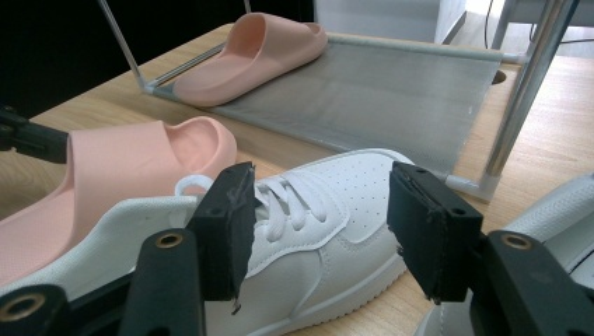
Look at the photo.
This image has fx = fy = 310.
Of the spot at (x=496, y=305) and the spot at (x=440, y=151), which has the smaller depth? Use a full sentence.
Weighing the spot at (x=496, y=305) against the spot at (x=440, y=151) for camera distance, the nearer is the spot at (x=496, y=305).
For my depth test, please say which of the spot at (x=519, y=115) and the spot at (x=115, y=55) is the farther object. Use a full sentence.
Comparing the spot at (x=519, y=115) with the spot at (x=115, y=55), the object at greater depth is the spot at (x=115, y=55).
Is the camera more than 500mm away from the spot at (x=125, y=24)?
yes
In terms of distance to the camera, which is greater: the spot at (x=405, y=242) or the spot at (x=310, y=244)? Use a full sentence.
Of the spot at (x=405, y=242) and the spot at (x=310, y=244), the one sitting further away is the spot at (x=310, y=244).
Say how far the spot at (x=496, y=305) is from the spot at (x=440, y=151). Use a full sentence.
The spot at (x=496, y=305) and the spot at (x=440, y=151) are 247mm apart.
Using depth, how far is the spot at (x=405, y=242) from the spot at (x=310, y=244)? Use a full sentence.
The spot at (x=405, y=242) and the spot at (x=310, y=244) are 71mm apart.
